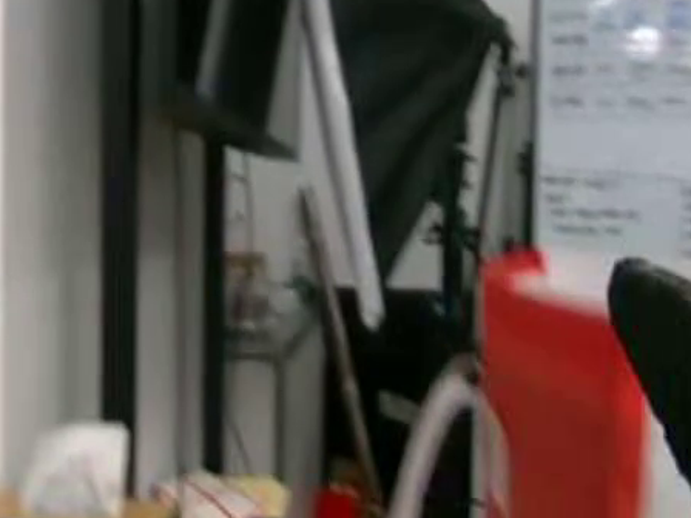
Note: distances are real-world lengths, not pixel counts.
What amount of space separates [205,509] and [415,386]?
5.062 feet

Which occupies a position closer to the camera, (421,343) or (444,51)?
(444,51)

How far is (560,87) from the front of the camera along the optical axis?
2.43 m

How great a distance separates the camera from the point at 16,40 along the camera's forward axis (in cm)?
82.3

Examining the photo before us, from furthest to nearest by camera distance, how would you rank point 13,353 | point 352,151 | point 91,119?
point 352,151 > point 91,119 > point 13,353

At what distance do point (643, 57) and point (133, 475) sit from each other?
2.03 m

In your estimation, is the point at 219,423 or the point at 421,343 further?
the point at 421,343

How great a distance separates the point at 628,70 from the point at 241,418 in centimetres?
143.3

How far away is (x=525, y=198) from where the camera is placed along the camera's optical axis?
2503 mm

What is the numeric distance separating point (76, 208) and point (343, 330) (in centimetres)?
183.6

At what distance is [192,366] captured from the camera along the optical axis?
1331 millimetres

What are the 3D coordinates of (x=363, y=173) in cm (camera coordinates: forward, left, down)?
(132.2, -2.4, -11.2)

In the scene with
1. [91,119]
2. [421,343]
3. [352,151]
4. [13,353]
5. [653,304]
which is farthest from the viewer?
[421,343]

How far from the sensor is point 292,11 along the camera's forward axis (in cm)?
142.2

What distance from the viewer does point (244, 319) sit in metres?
2.00

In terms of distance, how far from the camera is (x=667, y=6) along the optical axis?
2391mm

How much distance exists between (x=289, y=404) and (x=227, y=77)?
121.7 cm

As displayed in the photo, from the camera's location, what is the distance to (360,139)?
1.32 m

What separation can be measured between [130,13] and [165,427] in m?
0.53

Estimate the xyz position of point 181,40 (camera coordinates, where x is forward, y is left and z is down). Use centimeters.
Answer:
(81.1, 18.4, -18.2)

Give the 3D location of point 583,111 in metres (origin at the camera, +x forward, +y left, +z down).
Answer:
(2.426, -0.717, -0.342)

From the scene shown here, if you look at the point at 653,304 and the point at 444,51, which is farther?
the point at 444,51

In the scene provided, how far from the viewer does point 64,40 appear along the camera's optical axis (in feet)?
3.04
